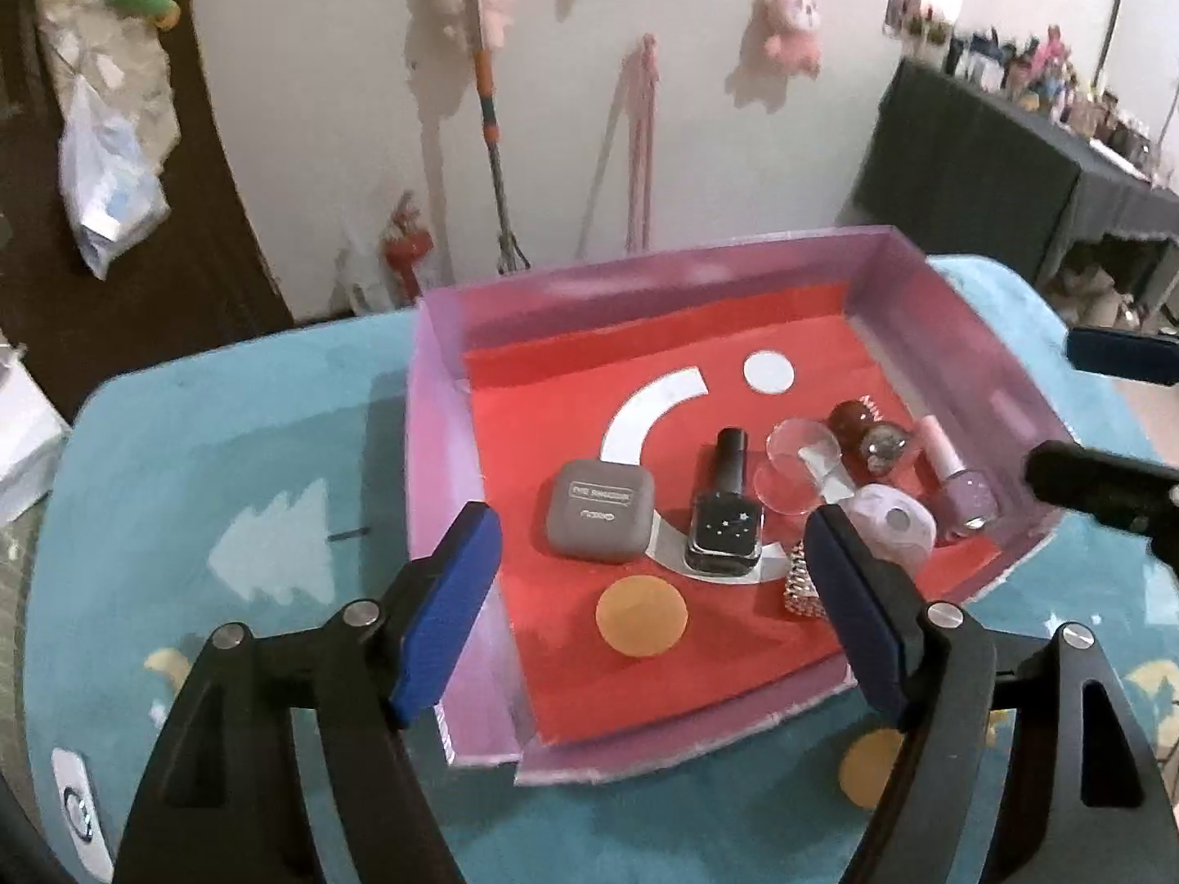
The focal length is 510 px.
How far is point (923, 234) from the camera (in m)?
1.258
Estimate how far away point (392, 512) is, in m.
0.233
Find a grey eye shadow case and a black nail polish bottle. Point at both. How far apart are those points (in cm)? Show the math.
Grey eye shadow case: pixel (595, 509), depth: about 22.4 cm
Black nail polish bottle: pixel (724, 513), depth: about 22.3 cm
Offset across the image: about 5.9 cm
Depth offset = 22.4 - 22.3 = 0.1 cm
Straight-line distance = sqrt(offset across the image^2 + depth offset^2) = sqrt(5.9^2 + 0.1^2) = 5.9 cm
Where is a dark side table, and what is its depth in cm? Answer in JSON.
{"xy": [982, 186], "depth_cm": 99.3}
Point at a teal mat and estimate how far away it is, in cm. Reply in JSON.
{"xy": [246, 513], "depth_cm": 21.7}
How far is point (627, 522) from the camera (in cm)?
22.2
